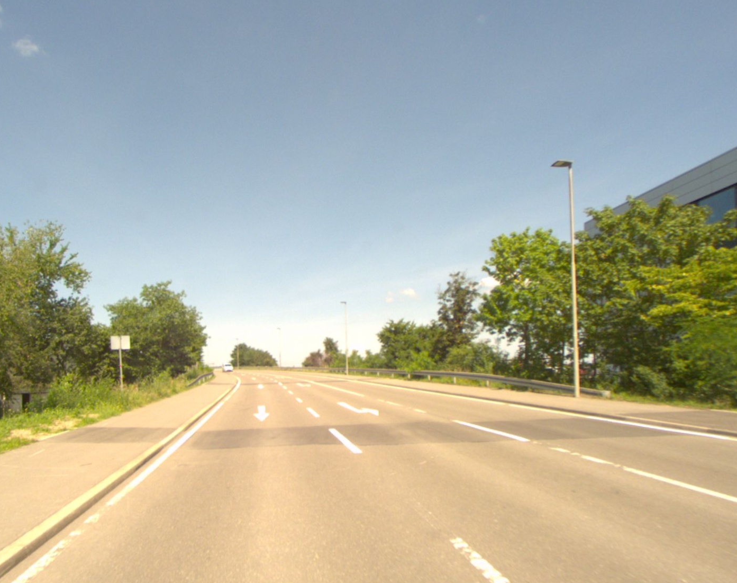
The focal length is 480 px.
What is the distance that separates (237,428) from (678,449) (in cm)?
931

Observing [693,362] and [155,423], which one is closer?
[155,423]

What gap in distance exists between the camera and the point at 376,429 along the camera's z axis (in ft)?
40.1

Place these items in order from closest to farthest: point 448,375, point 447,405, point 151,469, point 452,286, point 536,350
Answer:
point 151,469, point 447,405, point 536,350, point 448,375, point 452,286

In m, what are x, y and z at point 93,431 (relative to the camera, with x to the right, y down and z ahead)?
(-6.74, 3.37, 10.41)

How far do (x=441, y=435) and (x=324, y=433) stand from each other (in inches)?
106

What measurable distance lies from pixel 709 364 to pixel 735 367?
0.50 meters

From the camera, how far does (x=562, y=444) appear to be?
389 inches

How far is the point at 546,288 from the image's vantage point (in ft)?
75.6

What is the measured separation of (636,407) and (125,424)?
14674 millimetres

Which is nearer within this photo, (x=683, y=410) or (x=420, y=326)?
(x=683, y=410)

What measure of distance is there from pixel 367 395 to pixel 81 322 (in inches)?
561

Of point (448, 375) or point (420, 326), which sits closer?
point (448, 375)

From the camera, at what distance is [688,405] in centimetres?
1539

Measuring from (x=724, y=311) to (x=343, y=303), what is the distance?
39.7 metres

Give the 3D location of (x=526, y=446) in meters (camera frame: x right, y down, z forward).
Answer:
(2.90, 2.99, 9.58)

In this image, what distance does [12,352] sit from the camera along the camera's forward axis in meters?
15.1

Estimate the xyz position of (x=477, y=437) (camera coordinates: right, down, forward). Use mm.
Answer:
(2249, 3160, 10613)

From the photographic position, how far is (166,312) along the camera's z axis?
3818 cm

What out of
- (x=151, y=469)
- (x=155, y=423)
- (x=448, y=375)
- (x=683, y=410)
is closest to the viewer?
(x=151, y=469)

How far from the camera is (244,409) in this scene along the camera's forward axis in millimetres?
17796

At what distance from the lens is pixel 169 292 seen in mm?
41146

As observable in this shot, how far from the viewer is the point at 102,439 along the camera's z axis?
30.5 ft
